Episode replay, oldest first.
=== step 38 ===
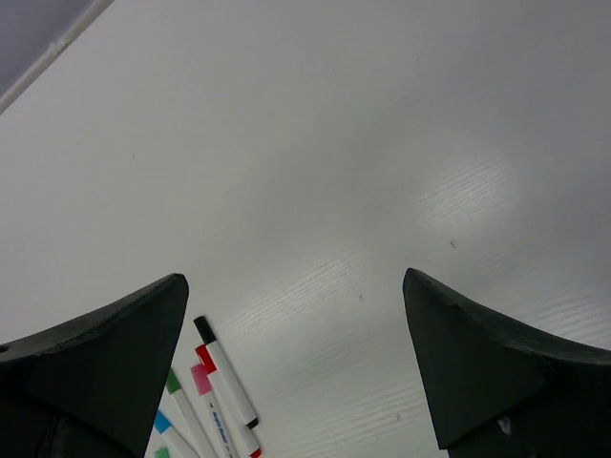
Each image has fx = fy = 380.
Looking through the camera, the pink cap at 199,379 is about 39.2 cm away.
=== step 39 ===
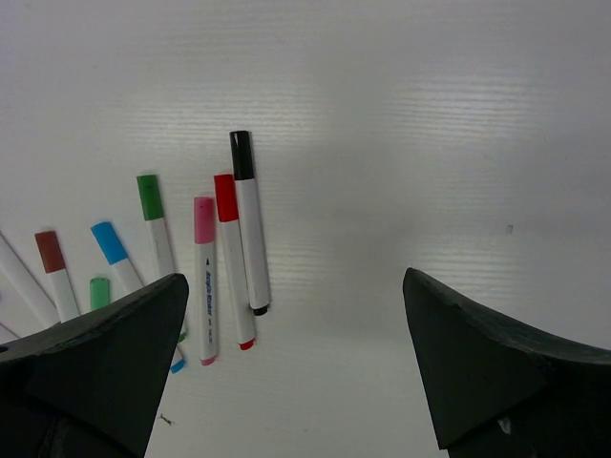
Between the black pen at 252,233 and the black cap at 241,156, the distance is 5.1 cm.
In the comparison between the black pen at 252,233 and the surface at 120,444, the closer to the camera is the surface at 120,444.
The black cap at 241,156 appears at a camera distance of 23.9 cm.
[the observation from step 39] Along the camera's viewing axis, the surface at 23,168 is 27.0 cm out.
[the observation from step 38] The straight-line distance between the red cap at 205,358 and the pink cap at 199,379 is 2.4 cm.
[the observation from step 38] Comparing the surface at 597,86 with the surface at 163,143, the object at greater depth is the surface at 163,143.
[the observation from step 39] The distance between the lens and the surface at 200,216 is 25.3 cm.
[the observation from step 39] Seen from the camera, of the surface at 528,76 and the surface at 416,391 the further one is the surface at 416,391.
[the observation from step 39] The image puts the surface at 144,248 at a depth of 27.1 cm.
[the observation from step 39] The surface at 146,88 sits 24.6 cm from the camera.
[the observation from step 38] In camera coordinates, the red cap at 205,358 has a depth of 39.1 cm.
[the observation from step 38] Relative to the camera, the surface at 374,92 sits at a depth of 34.6 cm.
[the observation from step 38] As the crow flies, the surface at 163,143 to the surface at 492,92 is 33.9 cm.
